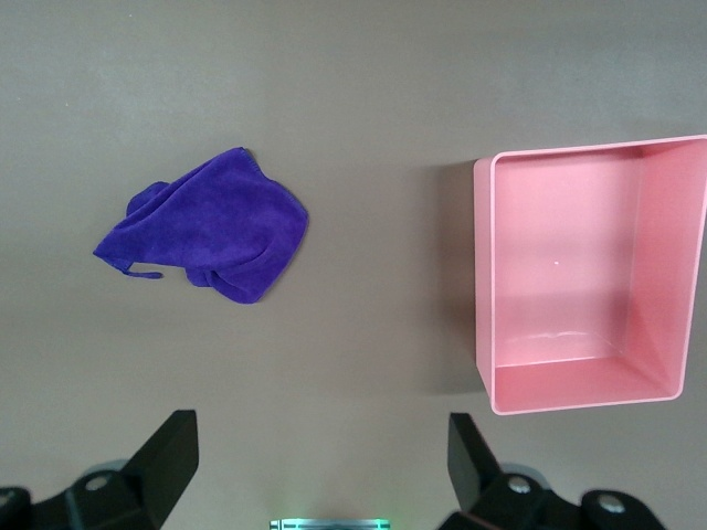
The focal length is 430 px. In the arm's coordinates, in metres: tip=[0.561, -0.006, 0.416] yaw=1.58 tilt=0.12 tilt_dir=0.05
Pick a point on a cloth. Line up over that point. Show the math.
Cloth: pixel (210, 225)
Where the gripper would land: (343, 236)
Offset right in the image ≈ -0.171 m
Offset up in the image ≈ 0.021 m
Image right, in the arm's axes = (cos(yaw), sin(yaw)) = (cos(1.58), sin(1.58)) = (-0.009, 1.000)
Image up, in the arm's axes = (-sin(yaw), cos(yaw)) = (-1.000, -0.009)
Move = offset right * image right + offset up * image up = -0.171 * (-0.009, 1.000) + 0.021 * (-1.000, -0.009) = (-0.019, -0.171) m
New position = tip + move = (0.561, -0.006) + (-0.019, -0.171) = (0.542, -0.177) m
Distance to move = sqrt((-0.019)^2 + (-0.171)^2) = 0.172 m
Lined up to begin with (within 0.02 m)? 0.172 >= 0.02, so no
